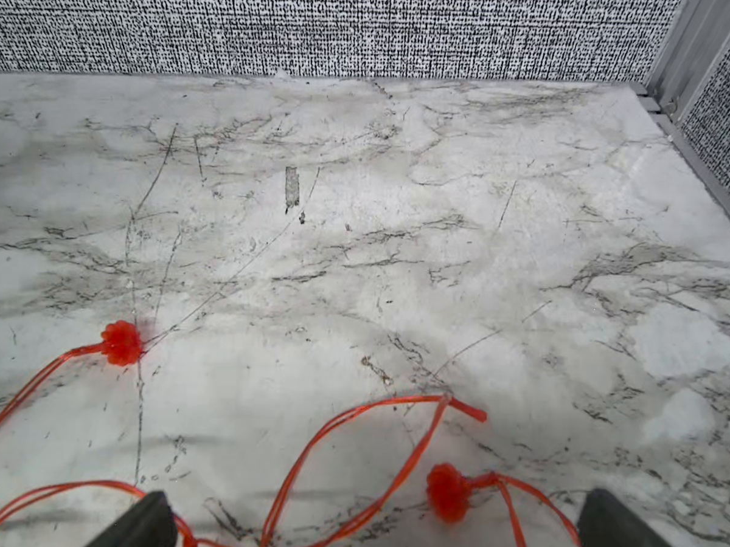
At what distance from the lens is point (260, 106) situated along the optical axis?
35.9cm

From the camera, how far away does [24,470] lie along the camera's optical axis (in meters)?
0.171

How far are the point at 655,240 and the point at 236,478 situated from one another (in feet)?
0.889

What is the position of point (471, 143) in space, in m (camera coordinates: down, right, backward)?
(-0.095, 0.083, -0.321)

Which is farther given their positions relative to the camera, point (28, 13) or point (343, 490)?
point (28, 13)

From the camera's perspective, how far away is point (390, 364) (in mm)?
199

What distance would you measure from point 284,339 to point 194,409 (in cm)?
5.0

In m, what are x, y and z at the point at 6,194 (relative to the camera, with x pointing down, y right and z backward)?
(-0.050, -0.243, -0.287)

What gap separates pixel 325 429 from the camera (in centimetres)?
18.0

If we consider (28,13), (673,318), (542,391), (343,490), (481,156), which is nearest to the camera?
(343,490)

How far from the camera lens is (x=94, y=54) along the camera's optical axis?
38.4 centimetres

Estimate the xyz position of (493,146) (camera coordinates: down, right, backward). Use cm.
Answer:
(-9.2, 10.0, -31.9)

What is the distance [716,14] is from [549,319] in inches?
12.98

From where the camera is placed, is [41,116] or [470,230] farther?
[41,116]

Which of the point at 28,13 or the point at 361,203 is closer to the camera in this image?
the point at 361,203

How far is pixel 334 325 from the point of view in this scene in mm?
215

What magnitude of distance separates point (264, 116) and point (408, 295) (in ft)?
0.692

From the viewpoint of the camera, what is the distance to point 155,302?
0.226 m

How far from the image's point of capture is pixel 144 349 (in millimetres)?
207

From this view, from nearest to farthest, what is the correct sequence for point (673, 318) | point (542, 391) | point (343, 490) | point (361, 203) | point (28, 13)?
point (343, 490), point (542, 391), point (673, 318), point (361, 203), point (28, 13)

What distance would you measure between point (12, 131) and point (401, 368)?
0.363 meters

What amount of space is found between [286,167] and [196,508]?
0.699 ft

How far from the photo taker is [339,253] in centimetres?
24.8
